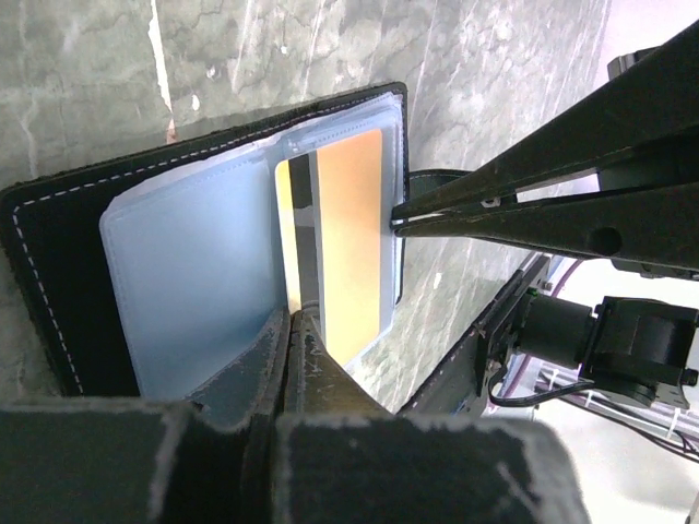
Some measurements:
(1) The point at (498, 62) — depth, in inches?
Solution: around 11.3 inches
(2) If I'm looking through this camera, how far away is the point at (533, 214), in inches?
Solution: around 5.7 inches
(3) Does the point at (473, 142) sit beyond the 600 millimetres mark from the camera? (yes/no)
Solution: no
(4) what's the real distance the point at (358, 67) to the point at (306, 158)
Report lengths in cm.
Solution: around 5.4 centimetres
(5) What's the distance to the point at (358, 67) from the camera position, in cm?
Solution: around 17.1 centimetres
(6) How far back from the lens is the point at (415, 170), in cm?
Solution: around 23.0 centimetres
